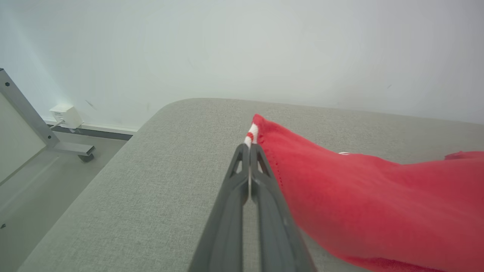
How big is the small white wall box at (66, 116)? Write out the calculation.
Real span ≈ 11.0 cm
Edge pixels: (59, 104), (74, 128)
Span in pixels = √((74 - 59)² + (128 - 104)²) = 28 px
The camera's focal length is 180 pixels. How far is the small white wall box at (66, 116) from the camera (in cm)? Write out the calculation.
Depth = focal length × real span / span in pixels = 180 × 11.0 / 28 = 70.7 cm
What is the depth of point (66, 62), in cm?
61.3
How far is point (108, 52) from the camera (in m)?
0.57
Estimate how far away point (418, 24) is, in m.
0.40
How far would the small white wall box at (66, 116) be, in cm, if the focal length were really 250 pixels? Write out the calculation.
Depth = focal length × real span / span in pixels = 250 × 11.0 / 28 = 98.2 cm
